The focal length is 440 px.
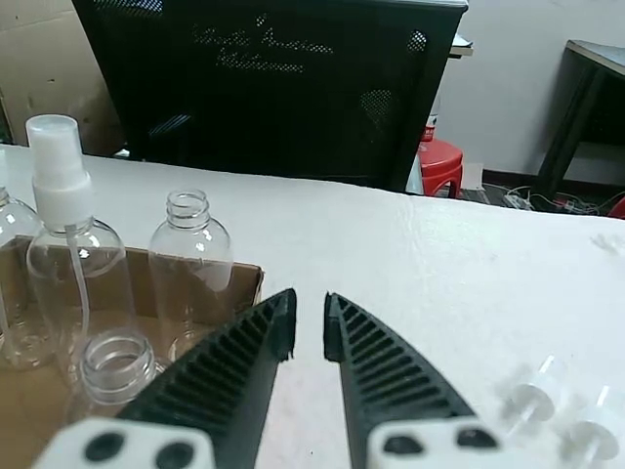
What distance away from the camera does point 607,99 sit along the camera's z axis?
207.0 cm

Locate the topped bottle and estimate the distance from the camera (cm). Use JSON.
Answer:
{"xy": [61, 244], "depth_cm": 20.8}

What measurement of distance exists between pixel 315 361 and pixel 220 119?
1.459 ft

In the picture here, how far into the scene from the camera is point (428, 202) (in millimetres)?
510

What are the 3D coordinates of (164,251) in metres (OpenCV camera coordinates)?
(-0.082, 0.009, 0.233)

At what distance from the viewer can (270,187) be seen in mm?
494

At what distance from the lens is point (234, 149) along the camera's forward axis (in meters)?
0.672

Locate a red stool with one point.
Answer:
(444,157)

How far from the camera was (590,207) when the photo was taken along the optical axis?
7.411ft

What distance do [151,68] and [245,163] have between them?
0.596 ft

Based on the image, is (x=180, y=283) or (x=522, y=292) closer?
(x=180, y=283)

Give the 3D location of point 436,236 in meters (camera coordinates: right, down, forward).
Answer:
(0.117, 0.002, 0.446)

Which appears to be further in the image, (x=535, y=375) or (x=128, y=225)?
(x=128, y=225)

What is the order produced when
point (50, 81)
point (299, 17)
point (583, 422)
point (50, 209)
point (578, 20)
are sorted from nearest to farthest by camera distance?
point (50, 209), point (583, 422), point (299, 17), point (50, 81), point (578, 20)

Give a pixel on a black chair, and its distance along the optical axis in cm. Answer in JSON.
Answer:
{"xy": [284, 88], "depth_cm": 59.0}

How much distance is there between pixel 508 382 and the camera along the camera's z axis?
0.300 meters

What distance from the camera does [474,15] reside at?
6.498 ft

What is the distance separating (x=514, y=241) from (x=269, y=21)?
37.9cm

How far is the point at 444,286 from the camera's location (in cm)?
37.8

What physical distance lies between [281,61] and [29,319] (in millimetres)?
418
